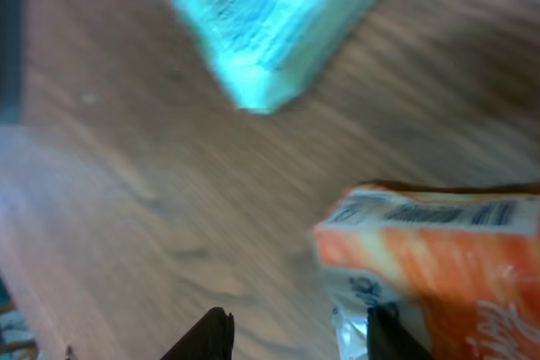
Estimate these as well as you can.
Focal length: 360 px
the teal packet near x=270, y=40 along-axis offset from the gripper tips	2 centimetres
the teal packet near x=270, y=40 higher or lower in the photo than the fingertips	higher
